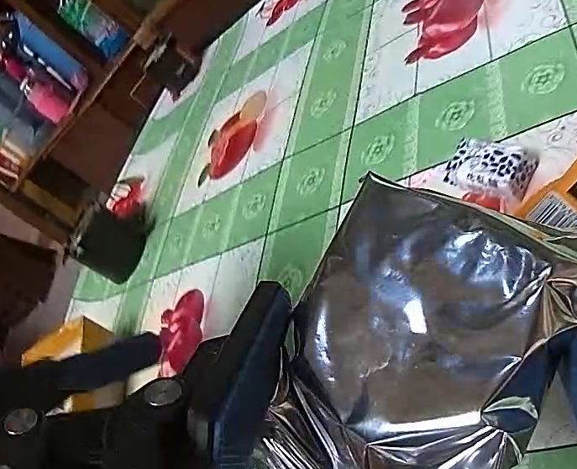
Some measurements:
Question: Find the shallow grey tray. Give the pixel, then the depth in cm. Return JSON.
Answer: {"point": null, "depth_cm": null}

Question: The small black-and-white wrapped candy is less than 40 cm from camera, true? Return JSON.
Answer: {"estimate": true}

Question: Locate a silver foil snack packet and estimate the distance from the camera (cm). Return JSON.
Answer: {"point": [424, 332], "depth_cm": 10}

